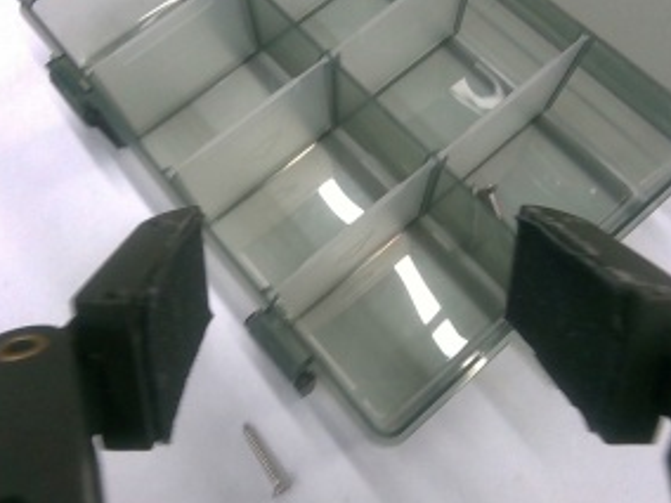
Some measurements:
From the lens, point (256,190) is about 19 centimeters away.
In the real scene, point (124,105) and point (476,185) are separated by 13 centimeters, point to point.
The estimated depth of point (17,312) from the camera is 18 centimeters.
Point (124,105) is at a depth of 18 centimeters.
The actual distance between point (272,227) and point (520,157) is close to 10 centimeters.
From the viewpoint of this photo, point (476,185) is 19 centimeters away.
